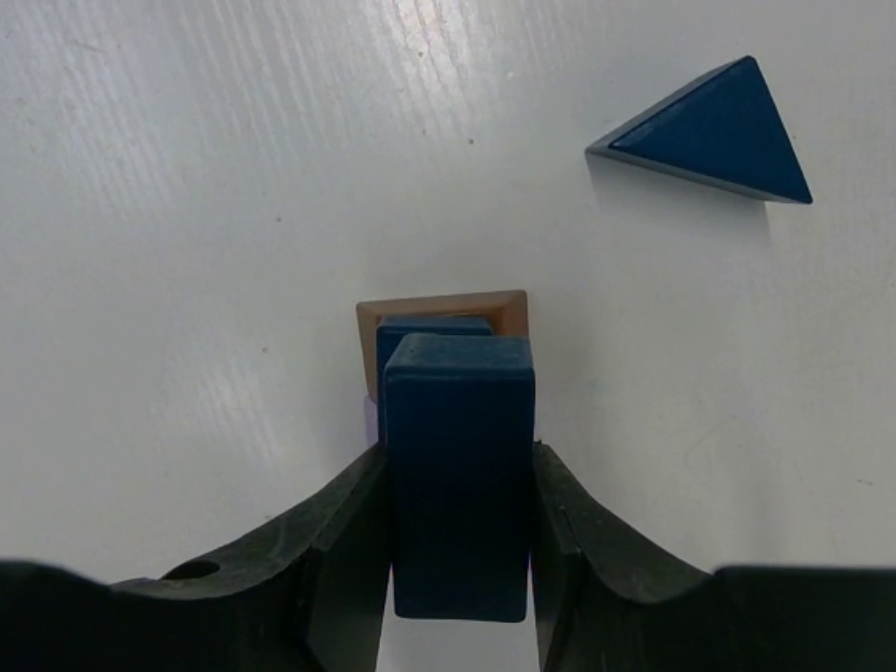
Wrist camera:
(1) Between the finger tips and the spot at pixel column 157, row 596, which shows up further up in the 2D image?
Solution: the finger tips
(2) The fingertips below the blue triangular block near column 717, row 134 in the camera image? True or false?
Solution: true
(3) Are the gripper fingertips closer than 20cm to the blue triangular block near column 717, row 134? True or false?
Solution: true
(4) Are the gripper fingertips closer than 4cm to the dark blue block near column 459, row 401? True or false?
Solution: true
